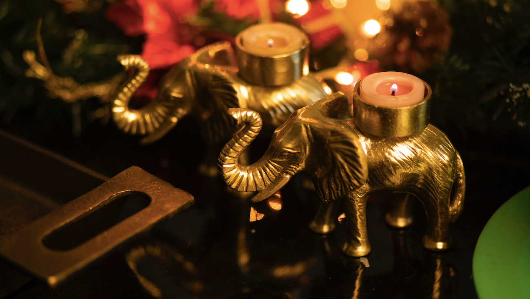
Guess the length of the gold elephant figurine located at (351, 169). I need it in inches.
~5.4 in
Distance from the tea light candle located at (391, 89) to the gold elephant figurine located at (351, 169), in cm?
~5.1 cm
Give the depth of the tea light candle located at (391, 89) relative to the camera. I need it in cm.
~39.4 cm
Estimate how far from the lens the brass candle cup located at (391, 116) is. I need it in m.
~0.381 m
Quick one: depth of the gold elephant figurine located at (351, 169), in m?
~0.390 m
